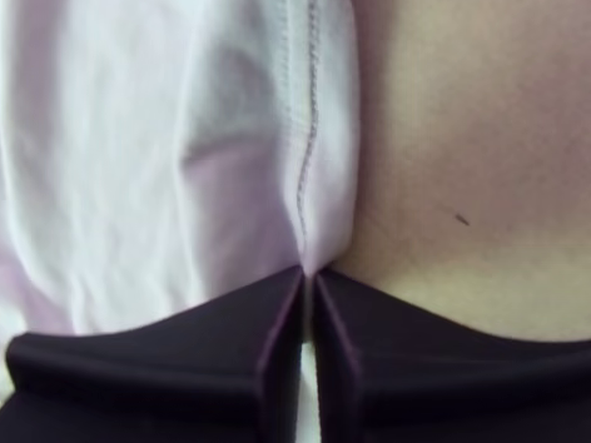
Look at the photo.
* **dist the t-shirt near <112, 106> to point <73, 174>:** 3 centimetres
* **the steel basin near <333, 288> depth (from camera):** not in the image
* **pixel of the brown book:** no brown book visible
